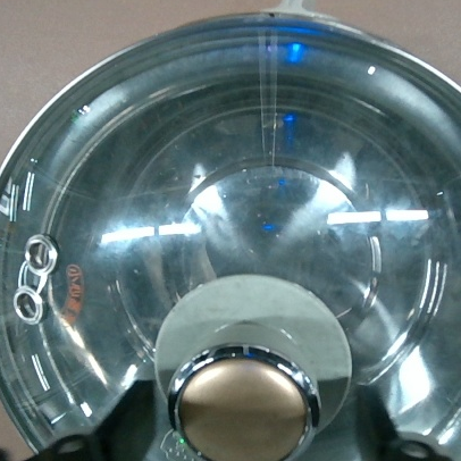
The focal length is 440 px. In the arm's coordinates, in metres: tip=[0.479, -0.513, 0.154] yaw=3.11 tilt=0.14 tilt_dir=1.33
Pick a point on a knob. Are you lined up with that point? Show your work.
Knob: at (251, 435)
Where the gripper would land: (255, 415)
Gap right in the picture ≈ 0.003 m
Gap up in the picture ≈ 0.015 m (as if seen from straight overhead; perspective puts the point's pixel below the landing spot)
Picture right, in the arm's axes = (cos(yaw), sin(yaw)) = (cos(3.11), sin(3.11)) = (-1.000, 0.032)
Picture up, in the arm's axes = (-sin(yaw), cos(yaw)) = (-0.032, -1.000)
Move = gap right × picture right + gap up × picture up = 0.003 × (-1.000, 0.032) + 0.015 × (-0.032, -1.000) = (-0.003, -0.015) m
Goal = tip + move = (0.479, -0.513) + (-0.003, -0.015) = (0.476, -0.528) m
Distance to move = √((-0.003)² + (-0.015)²) = 0.015 m
Lined up (within 0.02 m)? 0.015 < 0.02, so yes
